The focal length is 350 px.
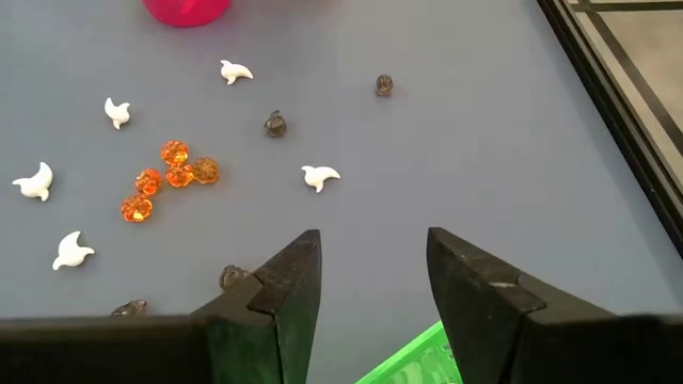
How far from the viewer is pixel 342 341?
0.840ft

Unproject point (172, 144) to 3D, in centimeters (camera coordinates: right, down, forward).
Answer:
(-15.2, -4.4, 31.6)

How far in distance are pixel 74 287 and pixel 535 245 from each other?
37.3 cm

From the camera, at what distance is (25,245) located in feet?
0.906

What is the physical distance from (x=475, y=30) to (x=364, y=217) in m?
0.284

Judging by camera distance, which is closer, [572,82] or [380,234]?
[380,234]

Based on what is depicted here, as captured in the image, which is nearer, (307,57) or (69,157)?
(69,157)

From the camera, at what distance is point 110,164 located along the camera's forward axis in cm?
31.2

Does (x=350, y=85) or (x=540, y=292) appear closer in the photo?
(x=540, y=292)

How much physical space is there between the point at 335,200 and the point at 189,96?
0.187 m

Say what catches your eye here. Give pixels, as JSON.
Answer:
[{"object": "green tray", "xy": [419, 361]}]

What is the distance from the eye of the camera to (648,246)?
302 millimetres

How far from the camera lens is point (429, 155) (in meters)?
0.333

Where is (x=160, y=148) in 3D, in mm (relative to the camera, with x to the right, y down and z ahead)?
(-166, -41, 322)

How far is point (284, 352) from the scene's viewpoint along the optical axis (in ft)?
0.218

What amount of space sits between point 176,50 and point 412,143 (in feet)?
0.902

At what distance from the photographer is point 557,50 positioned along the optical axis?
408 millimetres

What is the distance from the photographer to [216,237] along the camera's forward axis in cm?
28.7
